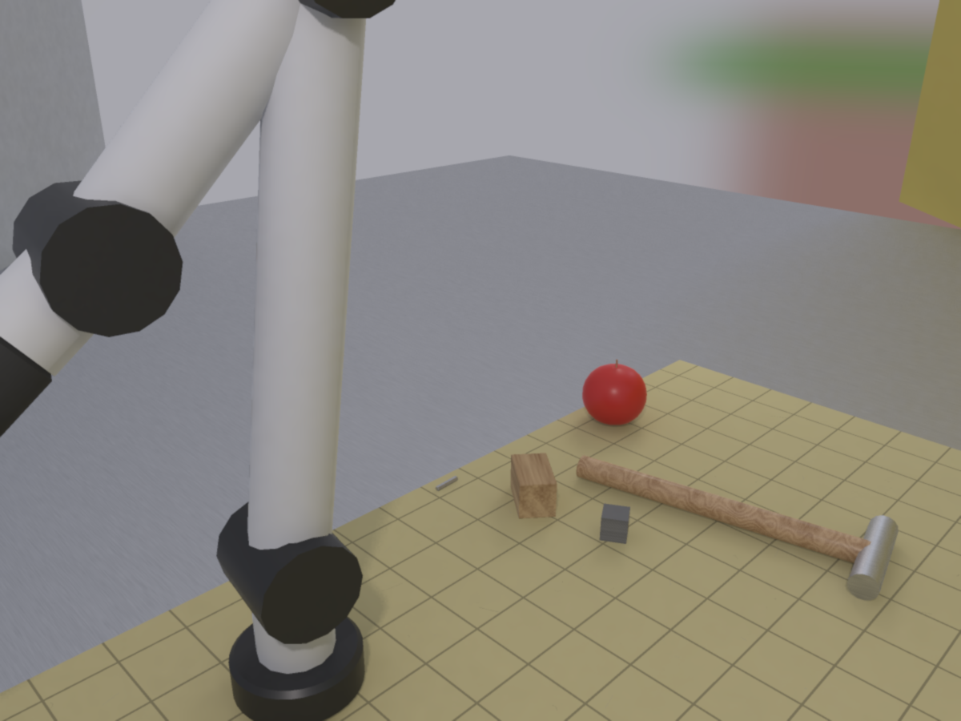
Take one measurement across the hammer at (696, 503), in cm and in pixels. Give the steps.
Actual size ≈ 31.6 cm
Endpoints: (577, 466), (888, 562)
Apparent size = √((888 − 577)² + (562 − 466)²) = 325 px
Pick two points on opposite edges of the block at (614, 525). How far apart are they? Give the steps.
Actual size ≈ 3.6 cm
Endpoints: (612, 542), (617, 505)
Apparent size = √((617 − 612)² + (542 − 505)²) = 37 px
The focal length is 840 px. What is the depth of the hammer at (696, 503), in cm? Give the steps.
Depth = focal length × actual size / apparent size = 840 × 31.6 / 325 = 81.7 cm
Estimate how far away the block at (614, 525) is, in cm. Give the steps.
Depth = focal length × actual size / apparent size = 840 × 3.6 / 37 = 81.7 cm
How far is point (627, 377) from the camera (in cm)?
102.1
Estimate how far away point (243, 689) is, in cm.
60.4
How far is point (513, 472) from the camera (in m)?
0.886
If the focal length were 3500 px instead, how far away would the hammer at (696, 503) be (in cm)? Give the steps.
Depth = focal length × actual size / apparent size = 3500 × 31.6 / 325 = 340.3 cm
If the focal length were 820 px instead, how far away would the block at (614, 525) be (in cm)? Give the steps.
Depth = focal length × actual size / apparent size = 820 × 3.6 / 37 = 79.8 cm
